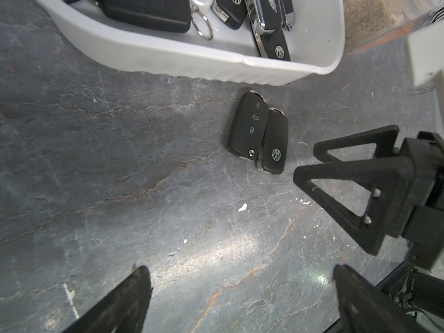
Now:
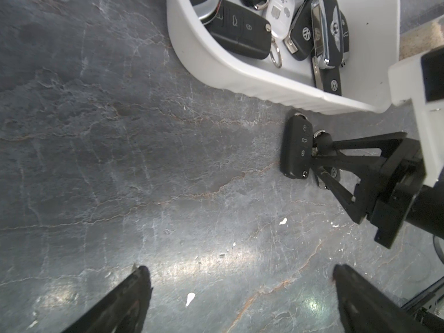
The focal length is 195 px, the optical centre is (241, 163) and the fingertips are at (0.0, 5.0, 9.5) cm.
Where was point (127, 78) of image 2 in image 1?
[8, 74]
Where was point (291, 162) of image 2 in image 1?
[242, 143]
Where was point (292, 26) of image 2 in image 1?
out of view
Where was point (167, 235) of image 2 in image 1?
[97, 244]
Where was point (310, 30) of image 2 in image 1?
out of view
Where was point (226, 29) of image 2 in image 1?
[127, 0]
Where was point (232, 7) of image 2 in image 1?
out of view
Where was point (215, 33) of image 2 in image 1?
[112, 6]
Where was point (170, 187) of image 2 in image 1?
[91, 192]
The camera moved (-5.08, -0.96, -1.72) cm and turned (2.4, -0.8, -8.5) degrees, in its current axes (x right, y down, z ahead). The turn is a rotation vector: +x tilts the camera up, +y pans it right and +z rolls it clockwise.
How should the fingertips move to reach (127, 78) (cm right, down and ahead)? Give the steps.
Match in image 1: (8, 74)
Lens distortion: small
Corrected for the turn = (8, 74) rotated by (-2.4, 0.8, 8.5) degrees = (34, 53)
Disparity in x = 34 - 127 = -93 px
Pixels from centre = 34 - 241 = -207 px
Depth = (focal length * move right - pixels from centre * move ahead) / disparity = (195 * (-5.08) - (-207) * (-1.72)) / (-93) = (-990.6 - 356.04) / (-93) = -1346.64 / (-93) = 14.5 cm
Right of the camera ~ -8.5 cm
Down from the camera ~ -5.9 cm
Offset = (right, down, depth) - fingertips = (-8.5, -5.9, 14.5) - (0.0, 5.0, 9.5) = (-8.5, -10.9, 5.0) cm
Between the fingers? no
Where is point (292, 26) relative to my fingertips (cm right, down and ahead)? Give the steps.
Match in image 1: out of view, so can't triangulate
Depth ~ 20.9 cm
Right of the camera ~ 5.4 cm
Down from the camera ~ -13.8 cm
Offset = (right, down, depth) - fingertips = (5.4, -13.8, 20.9) - (0.0, 5.0, 9.5) = (5.4, -18.8, 11.4) cm
Between the fingers? no
